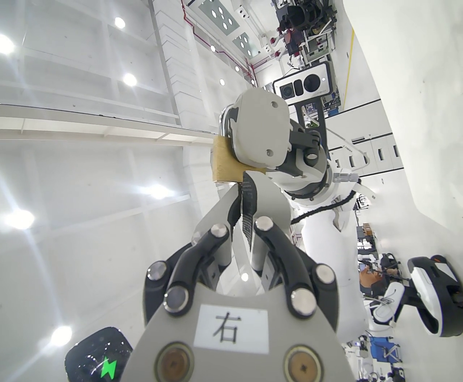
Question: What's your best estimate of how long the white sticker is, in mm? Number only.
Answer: 26

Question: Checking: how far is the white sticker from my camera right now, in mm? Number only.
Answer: 58

